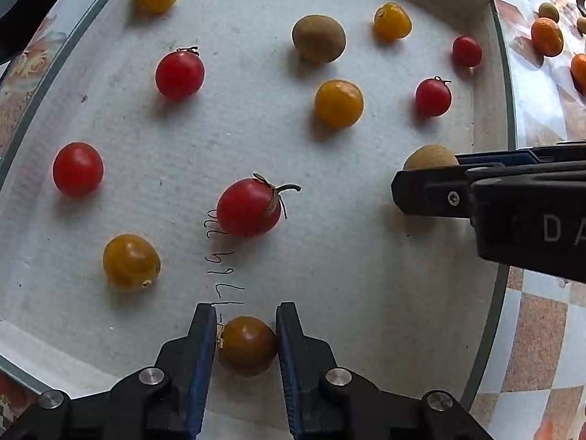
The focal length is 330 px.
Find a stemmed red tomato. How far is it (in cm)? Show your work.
Location: (249, 207)
Edges: (233, 236), (266, 182)
Apparent size = √((266 − 233)² + (236 − 182)²) = 63 px
Real size ≈ 2.3 cm
Distance = focal length × real size / apparent size = 330 × 2.3 / 63 = 12.0 cm
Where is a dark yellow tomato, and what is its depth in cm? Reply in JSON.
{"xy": [247, 345], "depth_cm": 11.2}
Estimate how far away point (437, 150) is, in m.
0.123
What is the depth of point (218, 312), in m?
0.128
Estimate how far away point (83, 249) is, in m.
0.129
